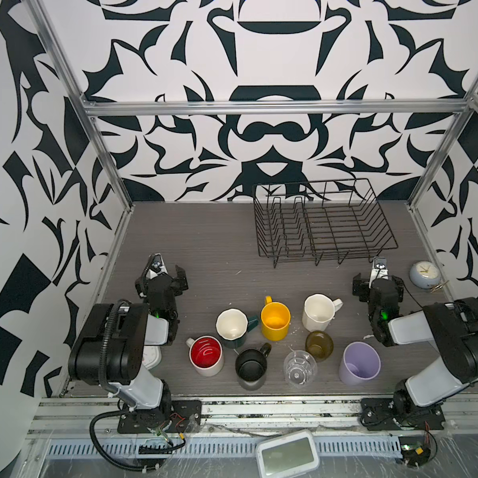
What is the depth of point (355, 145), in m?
1.09
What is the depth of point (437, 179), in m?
1.14
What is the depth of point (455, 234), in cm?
100.9
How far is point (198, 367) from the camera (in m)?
0.76
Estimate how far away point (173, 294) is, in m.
0.76
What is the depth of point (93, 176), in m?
1.04
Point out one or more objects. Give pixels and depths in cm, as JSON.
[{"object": "olive glass cup", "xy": [320, 345], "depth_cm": 85.9}, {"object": "clear glass cup", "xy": [300, 367], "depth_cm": 83.0}, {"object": "black mug", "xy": [251, 365], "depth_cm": 82.7}, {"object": "yellow mug", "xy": [275, 318], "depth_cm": 90.2}, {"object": "lilac plastic cup", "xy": [362, 363], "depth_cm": 79.5}, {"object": "cream white mug", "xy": [319, 310], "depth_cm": 88.8}]
